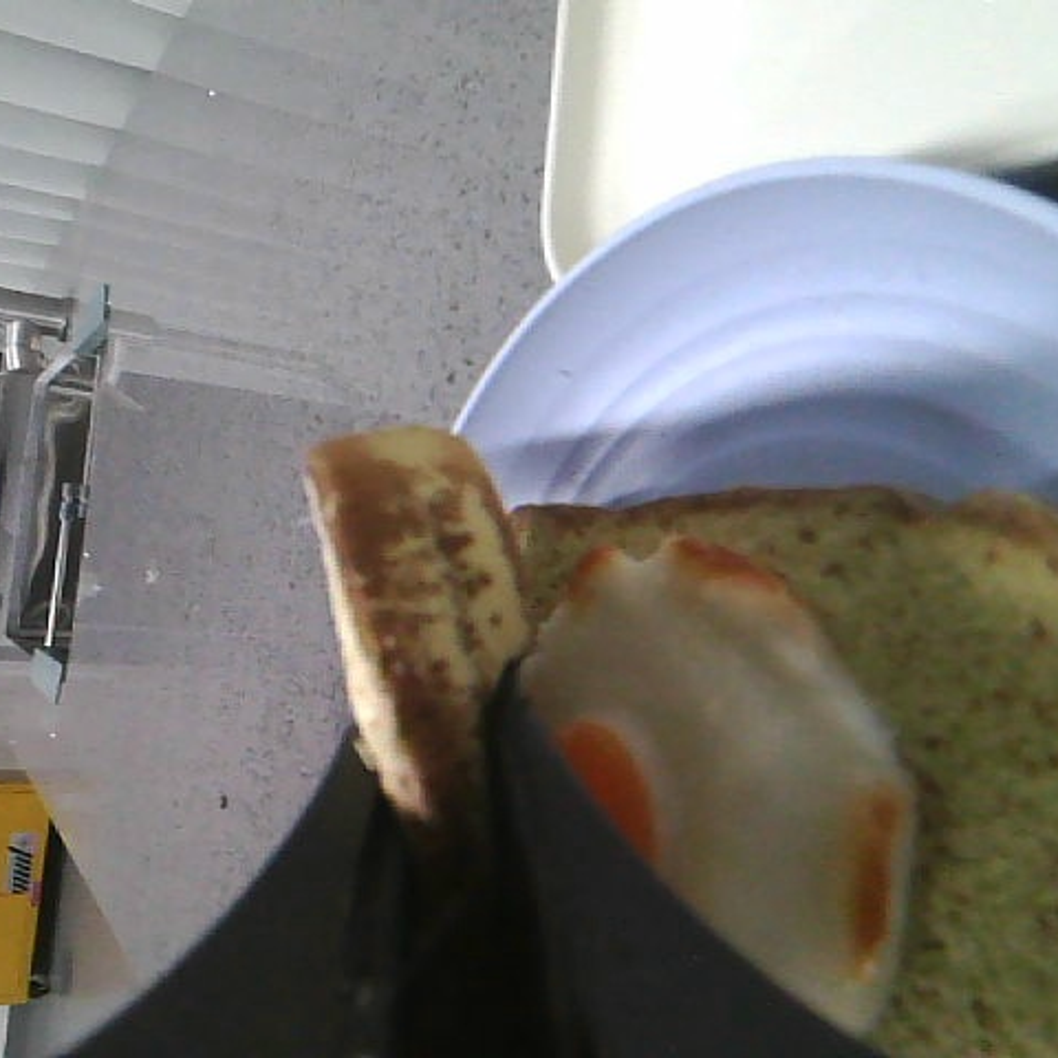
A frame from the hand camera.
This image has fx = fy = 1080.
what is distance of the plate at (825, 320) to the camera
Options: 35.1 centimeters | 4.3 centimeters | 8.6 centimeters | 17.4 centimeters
17.4 centimeters
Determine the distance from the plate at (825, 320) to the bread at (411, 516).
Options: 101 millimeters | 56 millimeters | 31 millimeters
101 millimeters
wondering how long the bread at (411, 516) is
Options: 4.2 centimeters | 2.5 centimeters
4.2 centimeters
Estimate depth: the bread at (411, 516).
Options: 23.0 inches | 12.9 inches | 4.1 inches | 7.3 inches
4.1 inches
